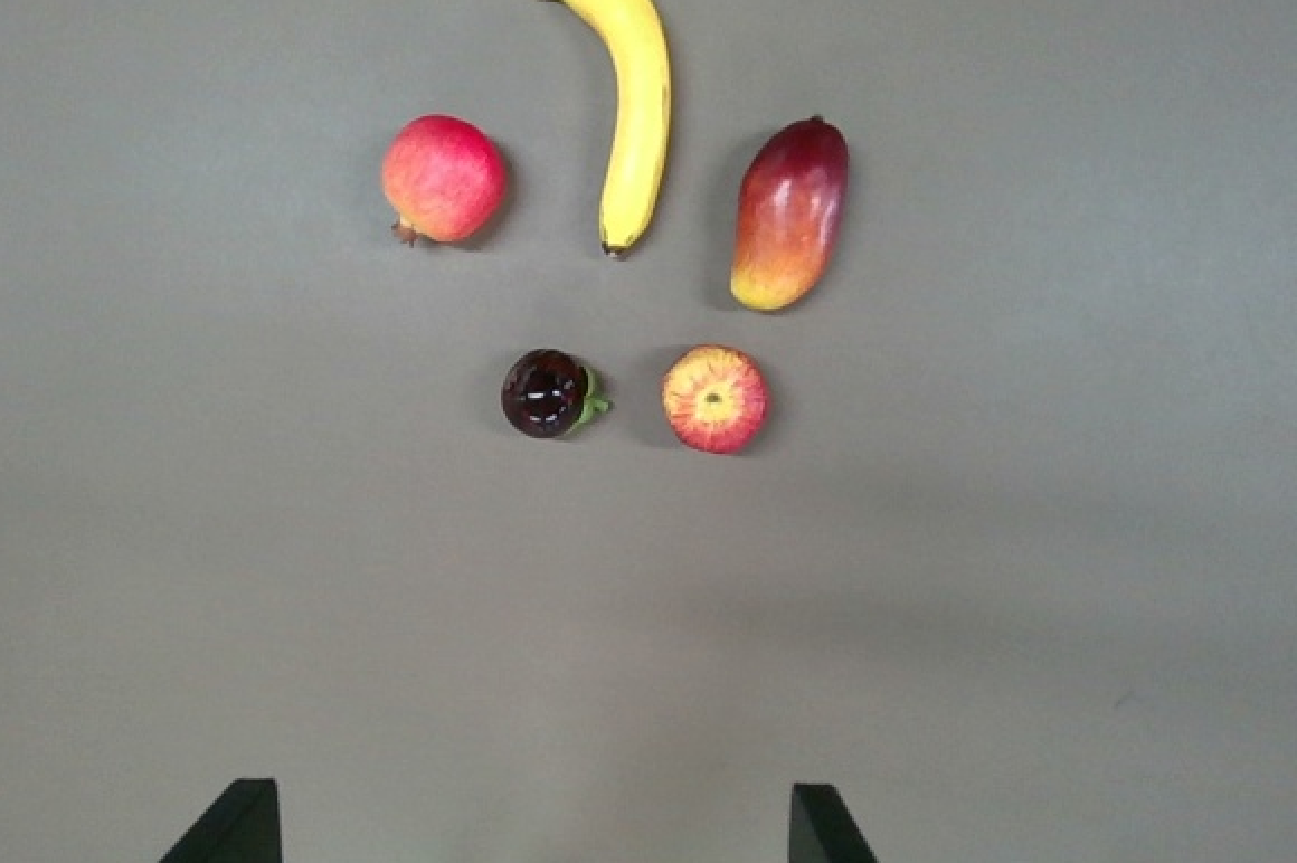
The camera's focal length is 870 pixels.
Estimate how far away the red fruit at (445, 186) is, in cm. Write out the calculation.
Physical size ≈ 7.7 cm
Edges: (445, 117), (445, 242)
Apparent size = 242 - 117 = 125 px
Distance from the camera = focal length × physical size / apparent size = 870 × 7.7 / 125 = 53.6 cm
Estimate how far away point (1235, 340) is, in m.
0.586
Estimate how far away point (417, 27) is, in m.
0.593
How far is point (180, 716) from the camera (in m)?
0.723
